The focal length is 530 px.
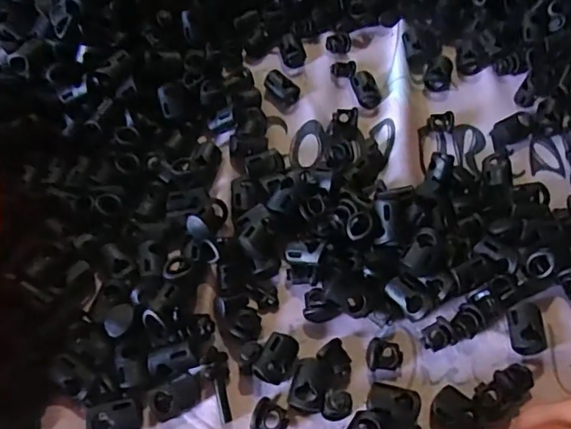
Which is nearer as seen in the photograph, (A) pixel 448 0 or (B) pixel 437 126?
(B) pixel 437 126

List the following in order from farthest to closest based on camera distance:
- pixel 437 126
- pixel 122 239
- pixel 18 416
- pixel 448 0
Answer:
1. pixel 448 0
2. pixel 437 126
3. pixel 122 239
4. pixel 18 416

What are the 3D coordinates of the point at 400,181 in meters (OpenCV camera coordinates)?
(0.058, -0.017, 0.268)

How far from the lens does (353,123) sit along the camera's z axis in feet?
0.952

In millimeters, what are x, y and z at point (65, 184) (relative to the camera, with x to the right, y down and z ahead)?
(-108, -15, 261)

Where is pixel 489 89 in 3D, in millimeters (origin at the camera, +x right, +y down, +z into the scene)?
(118, -72, 307)

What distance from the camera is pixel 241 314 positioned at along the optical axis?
22.6cm

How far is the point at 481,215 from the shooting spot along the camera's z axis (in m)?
0.249

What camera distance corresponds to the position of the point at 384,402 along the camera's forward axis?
20.7 centimetres

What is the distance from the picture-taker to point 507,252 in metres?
0.239

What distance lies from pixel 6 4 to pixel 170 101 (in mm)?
104

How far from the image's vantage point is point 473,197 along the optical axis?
0.258 metres

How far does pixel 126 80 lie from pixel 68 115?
0.035 metres

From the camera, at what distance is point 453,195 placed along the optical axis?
0.849ft

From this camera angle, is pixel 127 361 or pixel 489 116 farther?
pixel 489 116

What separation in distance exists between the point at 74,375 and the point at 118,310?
0.029m

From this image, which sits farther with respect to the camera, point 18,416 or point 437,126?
point 437,126

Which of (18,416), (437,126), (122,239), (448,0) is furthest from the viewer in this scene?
(448,0)

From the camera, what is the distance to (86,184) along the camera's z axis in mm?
258

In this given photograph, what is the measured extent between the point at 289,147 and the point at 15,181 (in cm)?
13.9

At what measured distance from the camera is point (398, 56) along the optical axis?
12.29 inches

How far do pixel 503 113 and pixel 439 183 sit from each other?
0.076 metres

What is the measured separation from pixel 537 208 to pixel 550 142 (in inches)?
2.38
